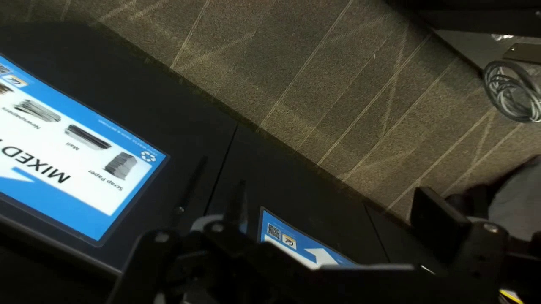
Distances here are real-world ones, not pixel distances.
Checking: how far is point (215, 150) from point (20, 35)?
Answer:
38.8 cm
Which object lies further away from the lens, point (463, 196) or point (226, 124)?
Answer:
point (463, 196)
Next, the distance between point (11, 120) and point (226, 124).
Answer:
46.2 cm
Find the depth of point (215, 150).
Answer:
63.7 cm
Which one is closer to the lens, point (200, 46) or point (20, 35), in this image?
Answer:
point (20, 35)
